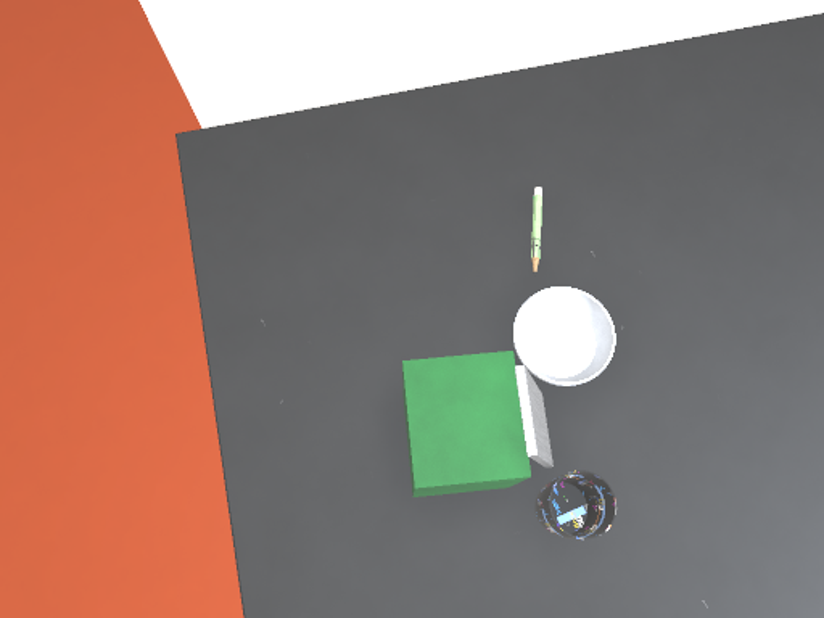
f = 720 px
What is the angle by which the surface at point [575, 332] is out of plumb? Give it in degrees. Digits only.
90

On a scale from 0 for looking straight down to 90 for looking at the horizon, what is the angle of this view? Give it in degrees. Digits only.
18

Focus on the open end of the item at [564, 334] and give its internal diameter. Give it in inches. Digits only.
3

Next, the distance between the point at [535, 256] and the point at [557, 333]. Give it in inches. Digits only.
3

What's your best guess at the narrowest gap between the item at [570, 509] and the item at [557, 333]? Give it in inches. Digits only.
3

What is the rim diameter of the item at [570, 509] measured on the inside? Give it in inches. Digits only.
2

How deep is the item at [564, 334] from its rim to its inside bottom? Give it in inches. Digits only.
1

